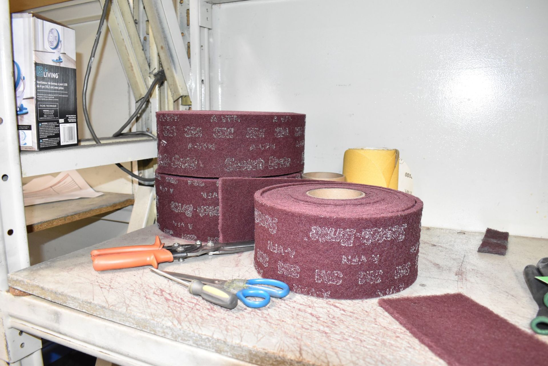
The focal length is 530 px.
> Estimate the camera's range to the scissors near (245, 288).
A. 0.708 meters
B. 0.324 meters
A. 0.708 meters
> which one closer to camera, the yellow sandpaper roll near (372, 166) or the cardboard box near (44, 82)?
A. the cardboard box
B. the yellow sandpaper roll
A. the cardboard box
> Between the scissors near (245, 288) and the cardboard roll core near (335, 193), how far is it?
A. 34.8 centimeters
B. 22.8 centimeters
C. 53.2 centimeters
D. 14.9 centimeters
B. 22.8 centimeters
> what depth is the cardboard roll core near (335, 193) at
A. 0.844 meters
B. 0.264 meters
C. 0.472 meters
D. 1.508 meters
A. 0.844 meters
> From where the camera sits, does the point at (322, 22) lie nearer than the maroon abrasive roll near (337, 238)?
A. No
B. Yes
A. No
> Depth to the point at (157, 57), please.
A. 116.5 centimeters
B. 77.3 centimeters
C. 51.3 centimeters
A. 116.5 centimeters
